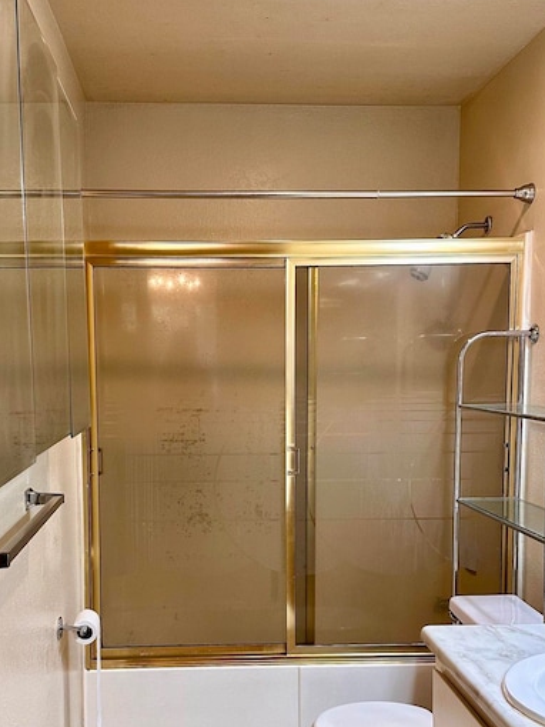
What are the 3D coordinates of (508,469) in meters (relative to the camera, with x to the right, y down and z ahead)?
(0.80, 0.36, 2.78)

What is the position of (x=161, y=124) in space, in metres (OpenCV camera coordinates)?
(-0.43, -0.92, 3.23)

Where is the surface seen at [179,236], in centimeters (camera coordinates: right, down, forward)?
(-37, -49, 323)

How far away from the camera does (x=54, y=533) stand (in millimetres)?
2132

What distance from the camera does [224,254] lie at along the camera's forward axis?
2.84 metres

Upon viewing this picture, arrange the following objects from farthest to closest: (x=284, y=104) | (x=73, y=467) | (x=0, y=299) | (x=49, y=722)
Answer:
(x=284, y=104) > (x=73, y=467) > (x=49, y=722) > (x=0, y=299)

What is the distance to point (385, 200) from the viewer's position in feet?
10.9

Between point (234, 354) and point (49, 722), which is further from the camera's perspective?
point (234, 354)

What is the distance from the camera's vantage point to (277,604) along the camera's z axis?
291 cm

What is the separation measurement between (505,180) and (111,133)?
1477 millimetres

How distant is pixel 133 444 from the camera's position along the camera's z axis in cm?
289

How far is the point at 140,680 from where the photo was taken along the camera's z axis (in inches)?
108

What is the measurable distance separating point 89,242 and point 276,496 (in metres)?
1.12

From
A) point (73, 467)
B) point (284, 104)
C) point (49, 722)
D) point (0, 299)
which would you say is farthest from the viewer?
point (284, 104)

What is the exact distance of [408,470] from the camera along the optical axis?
298 centimetres

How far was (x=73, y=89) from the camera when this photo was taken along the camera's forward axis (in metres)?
2.87

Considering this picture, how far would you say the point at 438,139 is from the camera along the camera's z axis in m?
3.36

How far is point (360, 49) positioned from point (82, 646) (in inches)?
83.9

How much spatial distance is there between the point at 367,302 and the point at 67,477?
49.2 inches

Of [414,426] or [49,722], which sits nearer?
[49,722]

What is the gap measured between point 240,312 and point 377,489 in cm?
82

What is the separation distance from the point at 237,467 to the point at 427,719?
1.07m

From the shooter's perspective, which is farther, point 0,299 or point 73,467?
point 73,467
